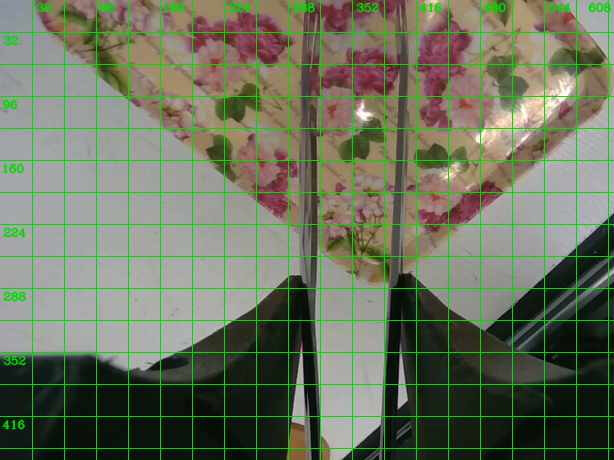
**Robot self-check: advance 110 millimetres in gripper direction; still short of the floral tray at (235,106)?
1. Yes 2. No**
1. Yes

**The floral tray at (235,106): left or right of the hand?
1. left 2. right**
1. left

